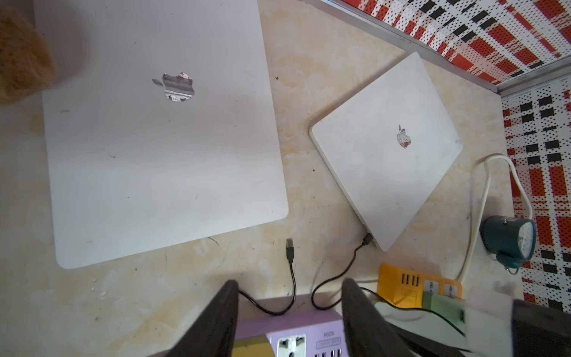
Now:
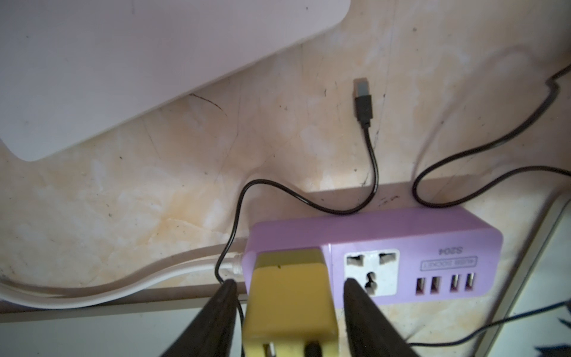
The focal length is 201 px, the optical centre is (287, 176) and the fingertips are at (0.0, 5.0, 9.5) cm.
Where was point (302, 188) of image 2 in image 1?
[254, 296]
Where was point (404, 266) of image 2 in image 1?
[308, 346]
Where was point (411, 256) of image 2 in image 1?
[311, 339]
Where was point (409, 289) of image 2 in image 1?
out of view
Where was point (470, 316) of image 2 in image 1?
out of view
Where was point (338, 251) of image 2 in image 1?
[275, 337]
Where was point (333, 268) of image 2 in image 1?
[273, 347]
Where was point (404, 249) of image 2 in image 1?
[308, 334]
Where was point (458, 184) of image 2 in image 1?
[331, 296]
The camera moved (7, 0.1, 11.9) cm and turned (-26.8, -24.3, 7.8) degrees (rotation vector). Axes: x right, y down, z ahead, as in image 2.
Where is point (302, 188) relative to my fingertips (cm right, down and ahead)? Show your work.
Same point in image 1: (254, 296)
Lens distortion: small
With the camera's turn undone = (254, 296) rotated by (26.8, 24.3, -7.8) degrees = (350, 189)
Parallax in x = 350 - 302 = 48 px
Pixels from centre = 350 - 287 = 63 px
Depth = (focal length · move right - pixels from centre · move ahead) / parallax = (201 · 7 - 63 · 11.9) / 48 = (1407 - 749.7) / 48 = 657.3 / 48 = 13.7 cm
Right of the camera = (x - centre x) · depth / focal length = (302 - 287) · 13.7 / 201 = 1.0 cm
Down from the camera = (y - centre y) · depth / focal length = (188 - 176) · 13.7 / 201 = 0.8 cm
Offset = (right, down, depth) - fingertips = (1.0, 0.8, 13.7) - (0.0, 5.0, 9.5) = (1.0, -4.2, 4.2) cm
Is that point where the fingertips would close? no
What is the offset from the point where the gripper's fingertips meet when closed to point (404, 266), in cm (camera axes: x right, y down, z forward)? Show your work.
Same point in image 1: (308, 346)
Lens distortion: small, but non-square pixels can throw off triangulation
Depth ≈ 12.5 cm
Right of the camera ≈ 7.3 cm
Down from the camera ≈ 5.2 cm
Offset = (right, down, depth) - fingertips = (7.3, 5.2, 12.5) - (0.0, 5.0, 9.5) = (7.3, 0.2, 3.0) cm
Is that point where the fingertips would close? no
